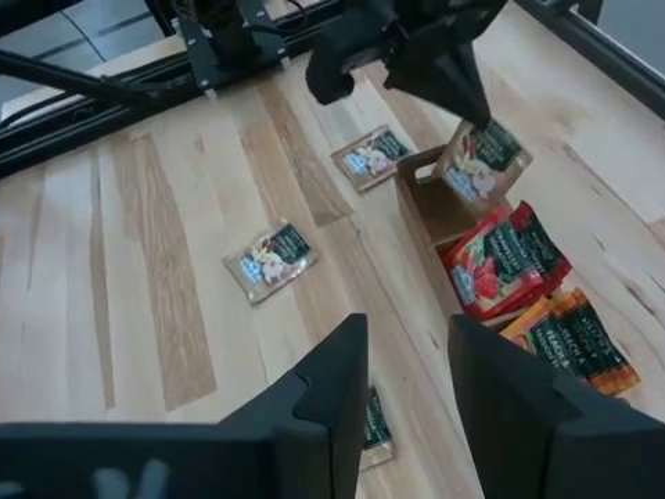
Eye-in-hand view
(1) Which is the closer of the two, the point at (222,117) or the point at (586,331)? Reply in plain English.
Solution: The point at (586,331).
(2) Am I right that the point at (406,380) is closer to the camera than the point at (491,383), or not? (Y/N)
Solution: N
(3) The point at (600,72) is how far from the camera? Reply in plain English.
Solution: I'd say 0.474m.
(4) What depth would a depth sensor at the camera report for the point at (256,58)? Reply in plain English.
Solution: The point at (256,58) sits about 0.595m away.
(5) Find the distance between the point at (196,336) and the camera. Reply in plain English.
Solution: 0.418m or so.
